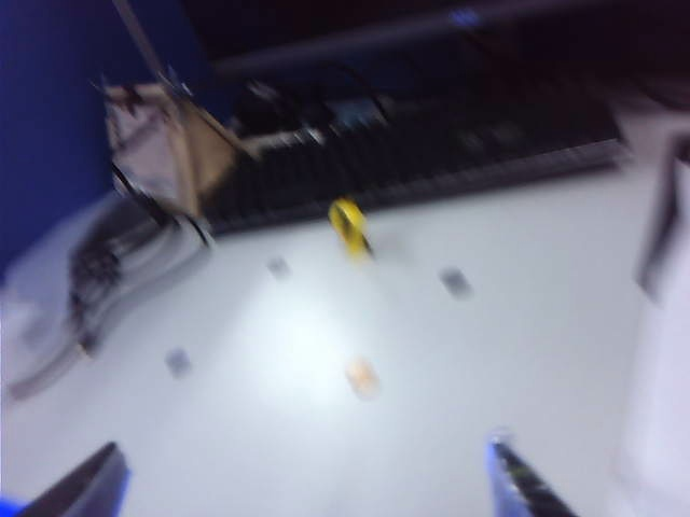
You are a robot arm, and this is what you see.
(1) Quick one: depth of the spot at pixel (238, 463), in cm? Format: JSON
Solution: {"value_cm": 32.9}
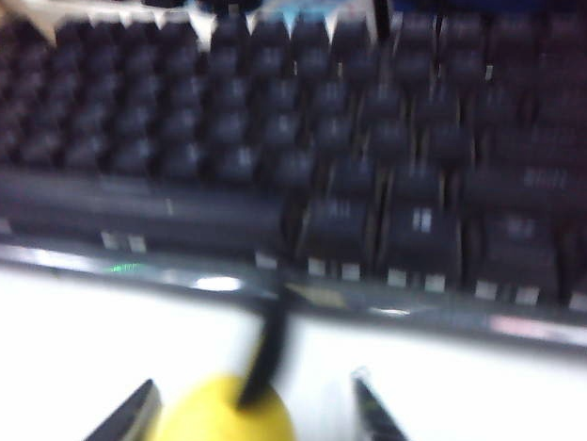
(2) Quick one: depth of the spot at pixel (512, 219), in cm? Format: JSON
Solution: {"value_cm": 11.7}
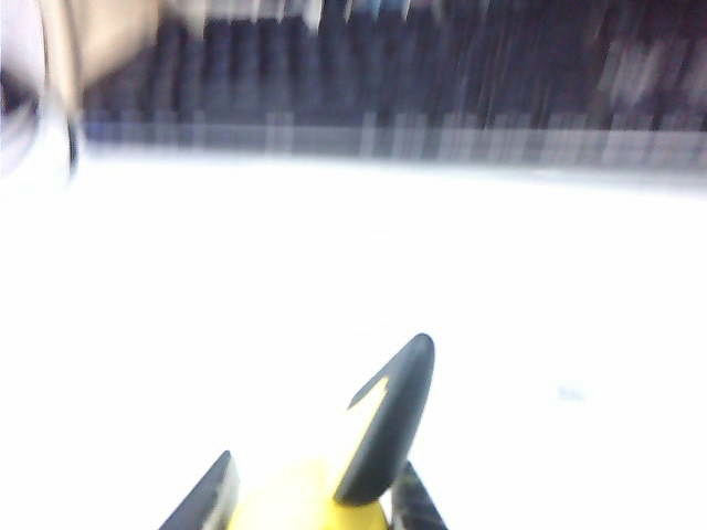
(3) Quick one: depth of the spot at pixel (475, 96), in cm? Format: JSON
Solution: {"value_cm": 24.0}
